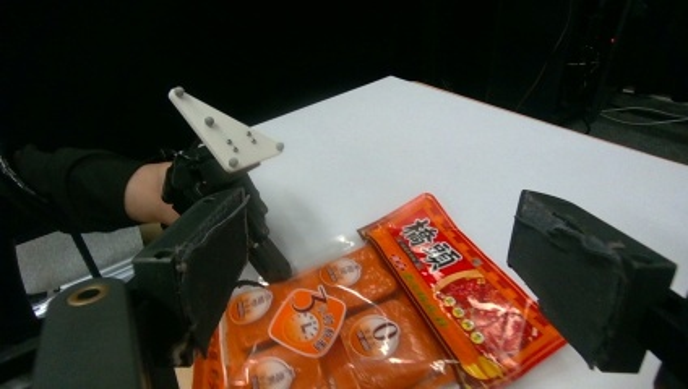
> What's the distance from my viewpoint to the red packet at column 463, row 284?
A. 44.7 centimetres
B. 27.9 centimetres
B. 27.9 centimetres
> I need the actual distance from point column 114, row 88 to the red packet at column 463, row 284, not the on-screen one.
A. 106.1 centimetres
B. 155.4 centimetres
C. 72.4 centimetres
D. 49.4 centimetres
A. 106.1 centimetres
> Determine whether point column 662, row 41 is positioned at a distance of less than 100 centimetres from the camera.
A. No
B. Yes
A. No
